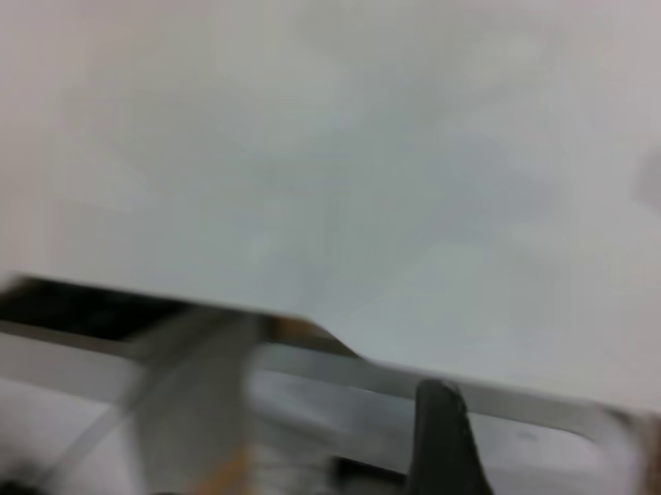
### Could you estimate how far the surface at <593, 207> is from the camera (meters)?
0.31 m.

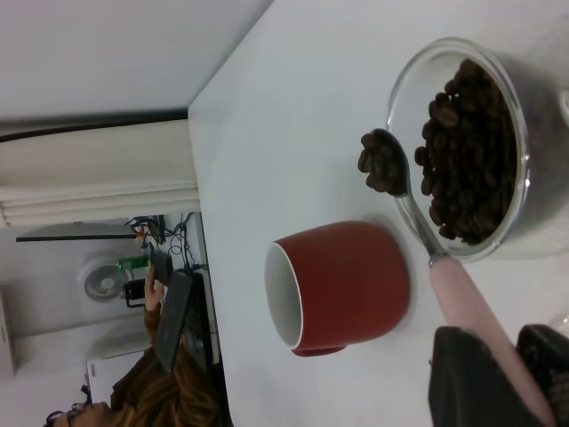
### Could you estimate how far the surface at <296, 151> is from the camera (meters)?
0.55 m.

